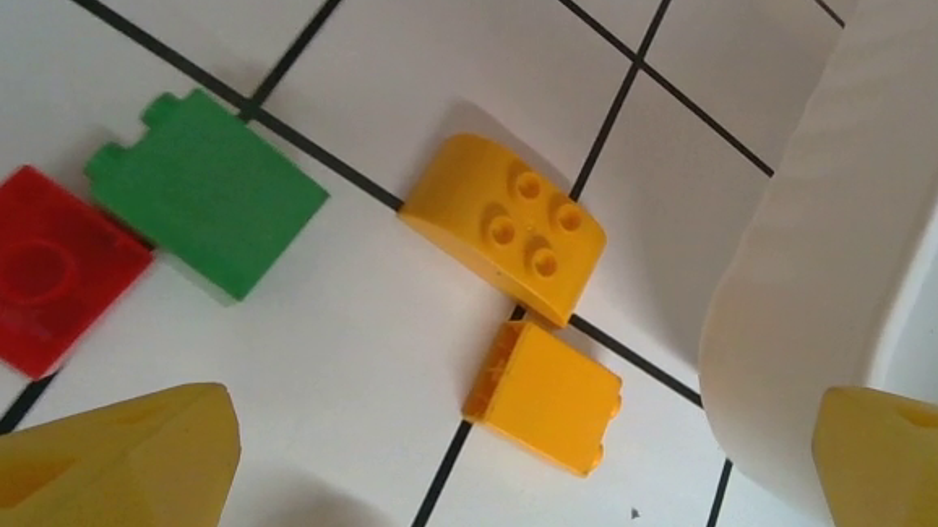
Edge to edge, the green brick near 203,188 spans 4 cm.
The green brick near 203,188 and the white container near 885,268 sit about 14 cm from each other.
